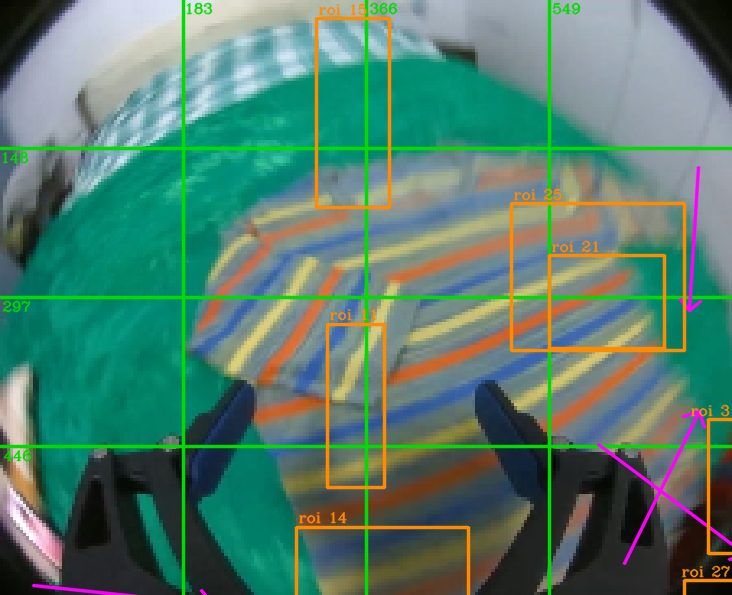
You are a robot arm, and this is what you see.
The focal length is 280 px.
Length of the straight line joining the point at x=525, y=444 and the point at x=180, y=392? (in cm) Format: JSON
{"estimate_cm": 25}
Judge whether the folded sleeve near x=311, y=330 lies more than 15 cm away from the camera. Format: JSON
{"estimate": true}
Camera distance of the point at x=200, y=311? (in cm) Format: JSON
{"estimate_cm": 23}
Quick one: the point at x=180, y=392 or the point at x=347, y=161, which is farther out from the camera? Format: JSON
{"estimate": "point at x=347, y=161"}
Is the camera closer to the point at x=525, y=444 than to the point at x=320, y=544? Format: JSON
{"estimate": true}
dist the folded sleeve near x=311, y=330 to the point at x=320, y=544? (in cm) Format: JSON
{"estimate_cm": 16}
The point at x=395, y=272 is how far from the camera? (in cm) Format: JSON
{"estimate_cm": 23}
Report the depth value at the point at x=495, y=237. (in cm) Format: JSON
{"estimate_cm": 24}
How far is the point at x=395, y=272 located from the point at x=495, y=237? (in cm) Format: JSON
{"estimate_cm": 10}
